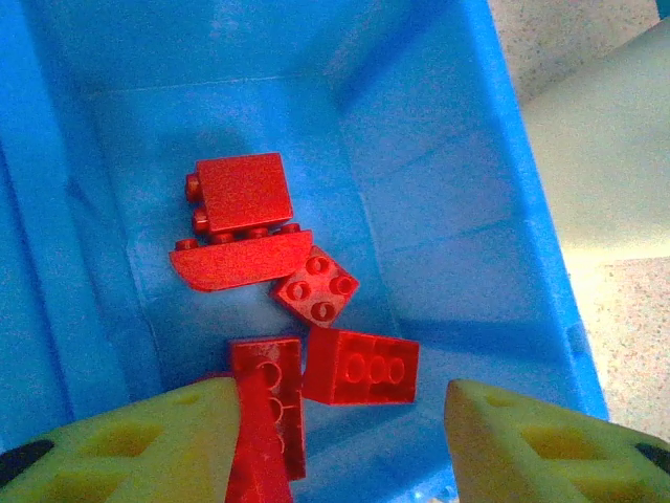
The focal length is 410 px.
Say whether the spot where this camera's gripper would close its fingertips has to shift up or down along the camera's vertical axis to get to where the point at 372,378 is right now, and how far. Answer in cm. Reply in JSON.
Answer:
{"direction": "down", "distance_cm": 2.5}

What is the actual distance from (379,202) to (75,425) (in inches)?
7.03

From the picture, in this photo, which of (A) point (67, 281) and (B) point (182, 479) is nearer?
(B) point (182, 479)

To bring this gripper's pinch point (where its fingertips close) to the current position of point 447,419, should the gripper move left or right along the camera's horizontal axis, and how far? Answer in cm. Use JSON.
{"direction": "right", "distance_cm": 2.4}

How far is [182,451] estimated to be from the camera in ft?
0.206

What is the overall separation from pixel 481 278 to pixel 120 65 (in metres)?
0.180

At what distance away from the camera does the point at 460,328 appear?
0.186 m

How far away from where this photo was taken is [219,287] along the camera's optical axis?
17.3cm

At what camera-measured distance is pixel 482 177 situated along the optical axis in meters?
0.154

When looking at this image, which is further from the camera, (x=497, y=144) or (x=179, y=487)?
(x=497, y=144)

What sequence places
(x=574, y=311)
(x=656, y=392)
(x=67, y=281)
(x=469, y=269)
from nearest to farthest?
1. (x=67, y=281)
2. (x=574, y=311)
3. (x=469, y=269)
4. (x=656, y=392)

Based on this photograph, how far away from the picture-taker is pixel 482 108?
146 millimetres

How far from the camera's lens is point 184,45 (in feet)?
0.576

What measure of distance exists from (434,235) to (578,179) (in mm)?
123

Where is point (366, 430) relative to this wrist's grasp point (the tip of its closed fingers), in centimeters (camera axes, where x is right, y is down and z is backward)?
(1.6, 6.4, -12.9)

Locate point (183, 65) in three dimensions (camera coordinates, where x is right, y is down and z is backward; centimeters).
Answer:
(-7.1, -8.7, -19.0)

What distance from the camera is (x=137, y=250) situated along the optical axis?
189mm

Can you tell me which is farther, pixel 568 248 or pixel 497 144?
pixel 568 248

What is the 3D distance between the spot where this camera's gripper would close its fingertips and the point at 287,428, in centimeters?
9.5

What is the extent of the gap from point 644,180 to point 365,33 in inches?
6.47

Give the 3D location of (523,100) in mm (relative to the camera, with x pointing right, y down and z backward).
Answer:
(141, -112, -302)

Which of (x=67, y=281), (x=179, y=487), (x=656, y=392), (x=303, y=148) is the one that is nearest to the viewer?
(x=179, y=487)

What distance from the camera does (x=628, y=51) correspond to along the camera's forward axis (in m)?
0.211

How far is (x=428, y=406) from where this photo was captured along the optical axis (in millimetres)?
222

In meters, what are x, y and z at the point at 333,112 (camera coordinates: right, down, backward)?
(-0.001, -0.081, -0.238)

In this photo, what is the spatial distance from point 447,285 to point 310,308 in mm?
65

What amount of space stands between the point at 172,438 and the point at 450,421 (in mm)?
58
